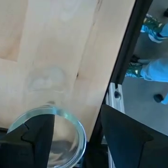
how much do i slide the jaws over and up or down so they're lined up on the black frame rail at x=125, y=61
Shift it 8.0 centimeters right and 1.2 centimeters up.
What is the depth value of the black frame rail at x=125, y=61?
It's about 22.9 centimeters away.
